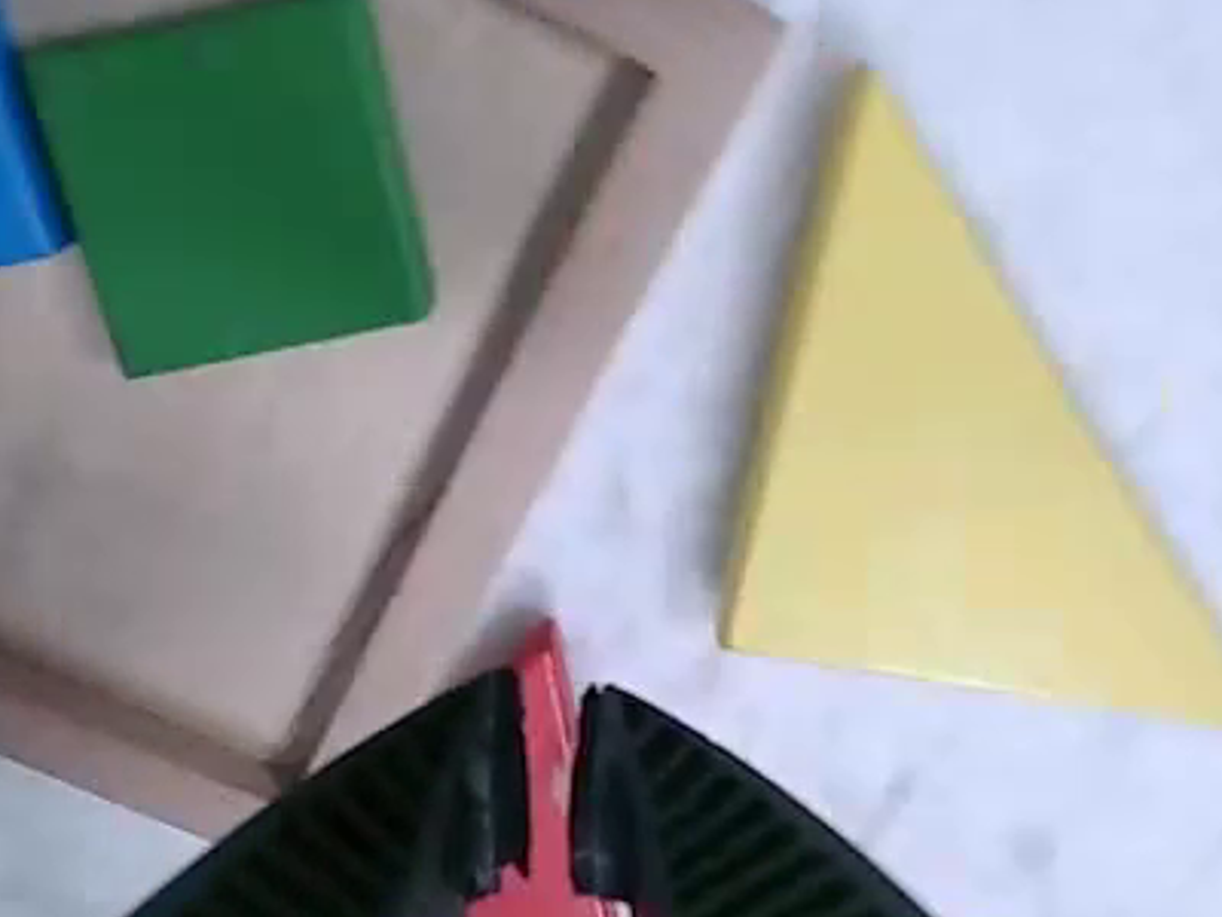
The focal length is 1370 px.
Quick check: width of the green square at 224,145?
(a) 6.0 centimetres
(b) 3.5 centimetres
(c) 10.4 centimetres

(b) 3.5 centimetres

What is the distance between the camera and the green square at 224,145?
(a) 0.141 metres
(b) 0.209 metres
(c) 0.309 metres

(a) 0.141 metres

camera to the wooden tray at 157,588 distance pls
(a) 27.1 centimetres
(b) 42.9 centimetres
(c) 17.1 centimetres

(c) 17.1 centimetres

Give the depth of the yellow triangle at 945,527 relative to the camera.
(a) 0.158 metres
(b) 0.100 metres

(a) 0.158 metres

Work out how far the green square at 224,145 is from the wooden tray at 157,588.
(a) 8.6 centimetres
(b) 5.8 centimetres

(b) 5.8 centimetres

